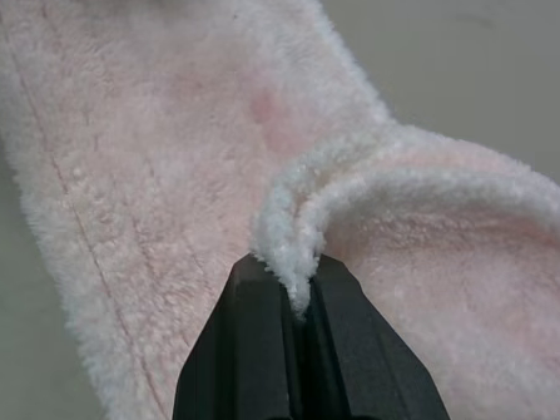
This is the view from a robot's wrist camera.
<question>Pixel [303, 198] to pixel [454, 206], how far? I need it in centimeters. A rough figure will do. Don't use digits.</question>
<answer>Three centimetres.</answer>
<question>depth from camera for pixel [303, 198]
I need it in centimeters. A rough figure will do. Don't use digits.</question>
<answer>Nine centimetres.</answer>
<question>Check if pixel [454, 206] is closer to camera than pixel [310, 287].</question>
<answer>No.</answer>
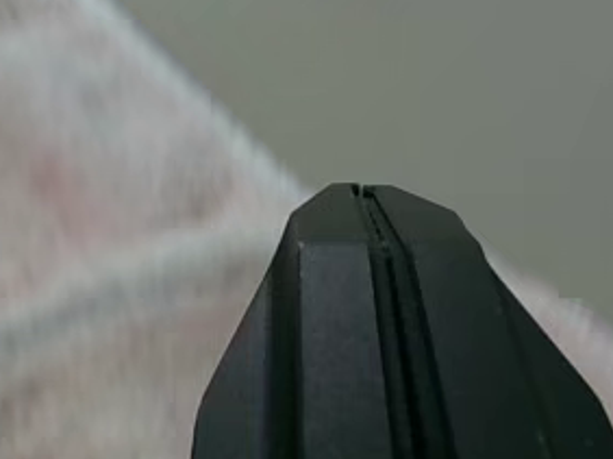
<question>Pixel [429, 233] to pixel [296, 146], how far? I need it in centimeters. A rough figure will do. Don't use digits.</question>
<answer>Eleven centimetres.</answer>
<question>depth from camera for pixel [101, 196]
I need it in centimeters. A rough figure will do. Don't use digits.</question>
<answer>Seventeen centimetres.</answer>
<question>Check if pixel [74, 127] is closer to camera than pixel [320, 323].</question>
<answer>No.</answer>
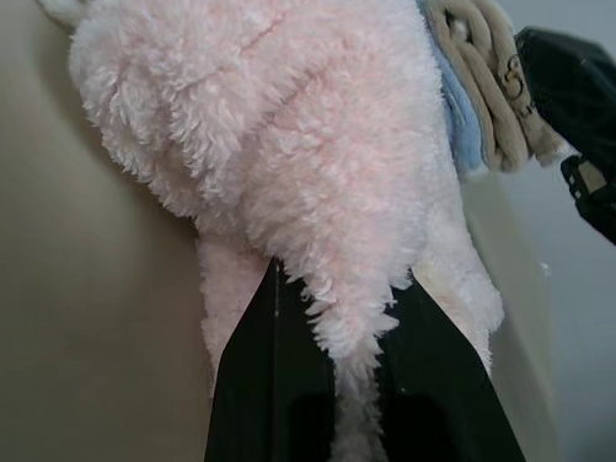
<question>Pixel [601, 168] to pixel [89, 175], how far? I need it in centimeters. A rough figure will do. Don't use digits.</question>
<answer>Seventeen centimetres.</answer>
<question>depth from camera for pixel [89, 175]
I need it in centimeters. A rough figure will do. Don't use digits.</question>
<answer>Ten centimetres.</answer>
